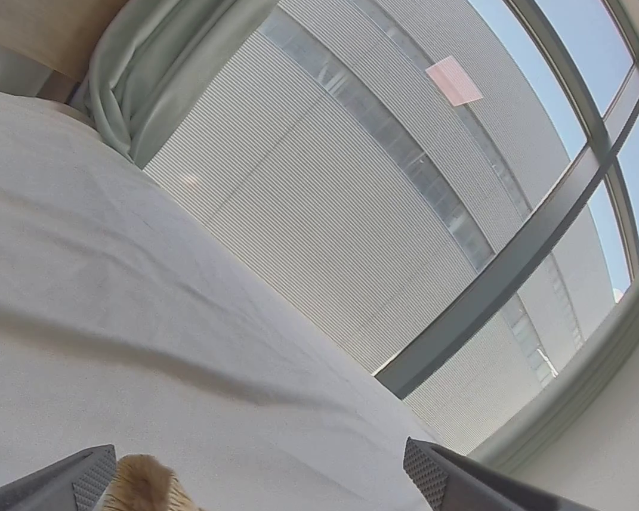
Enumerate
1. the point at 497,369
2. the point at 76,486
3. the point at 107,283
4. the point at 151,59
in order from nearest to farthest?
the point at 76,486, the point at 107,283, the point at 151,59, the point at 497,369

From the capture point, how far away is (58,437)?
0.129 m

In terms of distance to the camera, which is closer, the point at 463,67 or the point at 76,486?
the point at 76,486

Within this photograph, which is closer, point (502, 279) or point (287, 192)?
point (287, 192)

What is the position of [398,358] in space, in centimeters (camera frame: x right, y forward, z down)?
(36.3, 134.3, 44.8)

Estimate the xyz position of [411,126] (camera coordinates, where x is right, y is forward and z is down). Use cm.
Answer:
(34.5, 110.2, -46.9)

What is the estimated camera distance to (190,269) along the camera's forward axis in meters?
0.539

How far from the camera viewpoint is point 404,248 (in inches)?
47.90

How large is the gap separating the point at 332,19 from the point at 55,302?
1.155 metres

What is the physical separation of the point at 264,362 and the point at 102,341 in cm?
29.2

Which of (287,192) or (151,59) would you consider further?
(287,192)

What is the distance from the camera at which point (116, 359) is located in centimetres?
22.4

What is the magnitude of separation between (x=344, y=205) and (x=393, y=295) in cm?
42.0

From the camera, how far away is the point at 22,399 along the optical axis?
125mm

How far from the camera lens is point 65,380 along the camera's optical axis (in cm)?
16.5

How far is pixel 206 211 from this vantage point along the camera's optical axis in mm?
999

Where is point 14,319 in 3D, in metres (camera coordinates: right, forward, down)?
(-0.226, 0.157, 0.042)

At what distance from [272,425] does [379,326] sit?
3.232ft

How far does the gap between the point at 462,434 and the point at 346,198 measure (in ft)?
4.483

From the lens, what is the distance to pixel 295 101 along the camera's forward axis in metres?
0.986

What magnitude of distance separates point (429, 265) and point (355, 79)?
29.70 inches

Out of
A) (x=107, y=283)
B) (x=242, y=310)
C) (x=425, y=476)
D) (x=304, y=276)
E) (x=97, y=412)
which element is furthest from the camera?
(x=304, y=276)

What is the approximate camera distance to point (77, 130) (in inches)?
23.20
